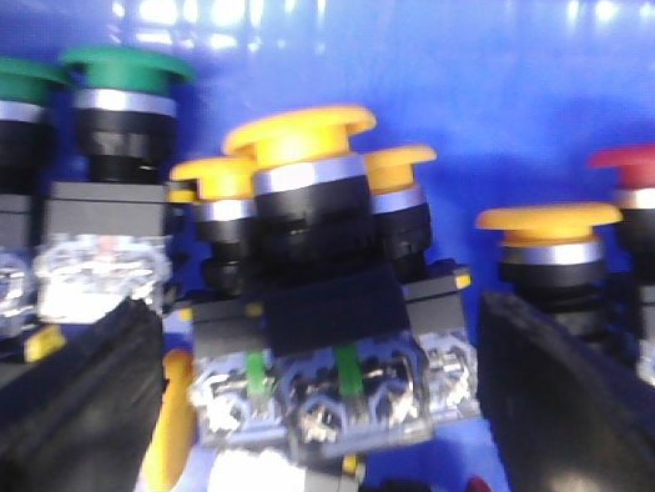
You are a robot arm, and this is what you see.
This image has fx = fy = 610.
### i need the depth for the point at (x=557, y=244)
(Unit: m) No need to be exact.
0.17 meters

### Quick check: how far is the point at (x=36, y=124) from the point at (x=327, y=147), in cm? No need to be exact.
9 centimeters

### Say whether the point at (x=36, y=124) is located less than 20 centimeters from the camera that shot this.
yes

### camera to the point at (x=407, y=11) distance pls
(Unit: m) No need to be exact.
0.19 meters

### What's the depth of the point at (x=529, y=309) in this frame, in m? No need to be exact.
0.11 meters

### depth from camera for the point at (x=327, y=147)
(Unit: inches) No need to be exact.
5 inches

